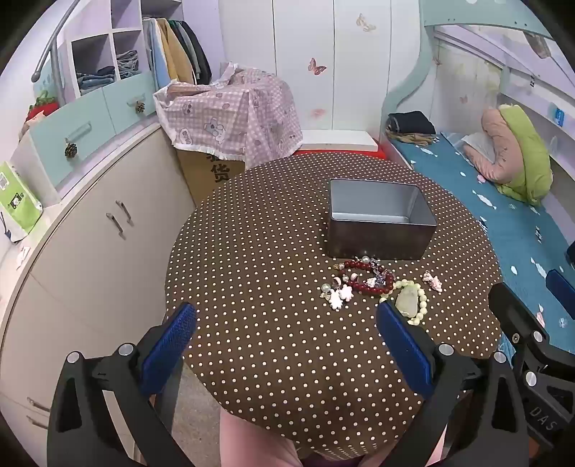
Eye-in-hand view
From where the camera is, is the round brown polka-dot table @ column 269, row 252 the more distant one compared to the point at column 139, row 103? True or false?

false

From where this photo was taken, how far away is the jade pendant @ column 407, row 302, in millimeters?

235

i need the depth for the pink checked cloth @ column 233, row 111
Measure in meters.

0.778

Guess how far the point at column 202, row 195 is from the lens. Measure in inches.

45.7

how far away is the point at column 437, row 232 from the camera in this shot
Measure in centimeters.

31.8

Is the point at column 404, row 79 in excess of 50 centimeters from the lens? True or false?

true

